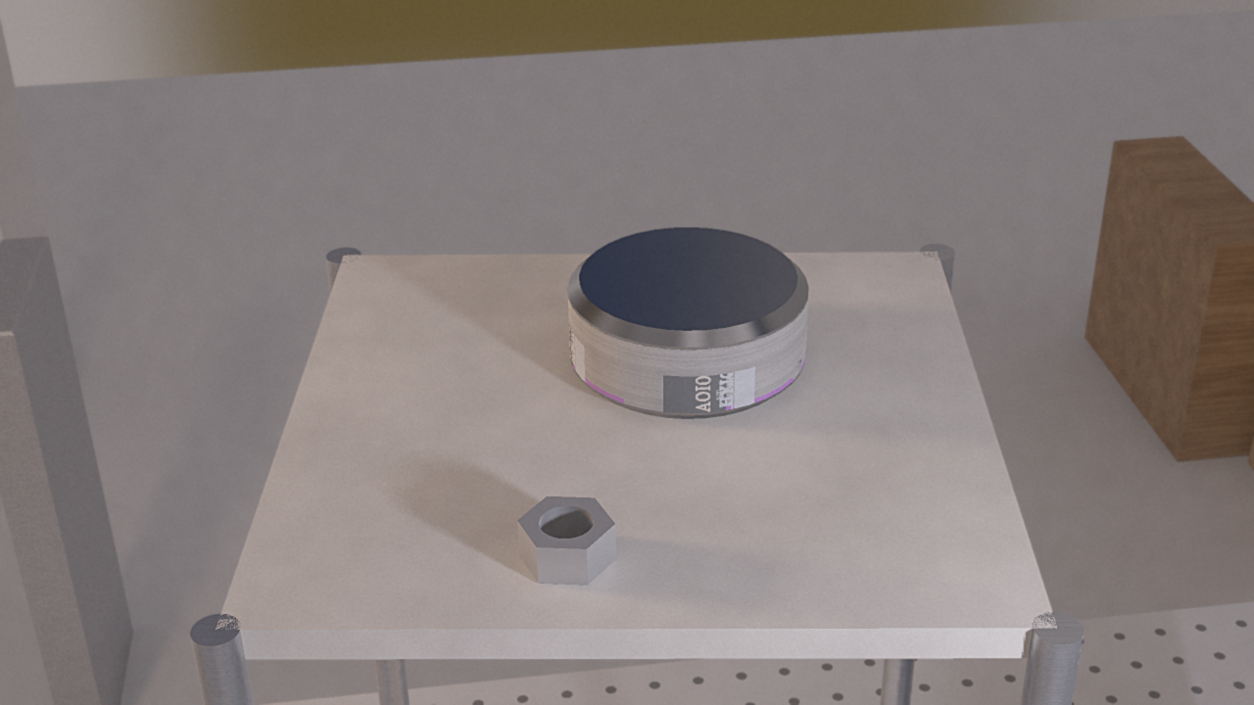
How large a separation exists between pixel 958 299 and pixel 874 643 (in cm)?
337.7

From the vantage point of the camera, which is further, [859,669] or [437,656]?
[859,669]

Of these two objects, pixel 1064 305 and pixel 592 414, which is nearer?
pixel 592 414

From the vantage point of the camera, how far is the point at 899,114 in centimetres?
470.4

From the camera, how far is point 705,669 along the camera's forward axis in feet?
4.402

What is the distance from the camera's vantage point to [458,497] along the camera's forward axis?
533mm

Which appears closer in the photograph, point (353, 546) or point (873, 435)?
point (353, 546)

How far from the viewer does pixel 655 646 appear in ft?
1.574

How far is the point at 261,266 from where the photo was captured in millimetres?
3960

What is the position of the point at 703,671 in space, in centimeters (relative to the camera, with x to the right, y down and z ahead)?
(6.2, 25.7, 134.0)

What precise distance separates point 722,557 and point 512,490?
0.246 feet

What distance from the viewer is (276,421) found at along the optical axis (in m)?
3.380

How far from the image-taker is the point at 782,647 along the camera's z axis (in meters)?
0.479

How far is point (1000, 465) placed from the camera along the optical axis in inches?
21.42

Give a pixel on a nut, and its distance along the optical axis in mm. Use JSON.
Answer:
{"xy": [566, 540], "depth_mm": 490}

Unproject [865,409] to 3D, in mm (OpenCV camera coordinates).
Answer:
(82, 20, 574)

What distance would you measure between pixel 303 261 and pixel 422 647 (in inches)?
141.04

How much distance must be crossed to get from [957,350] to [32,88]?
189.28 inches
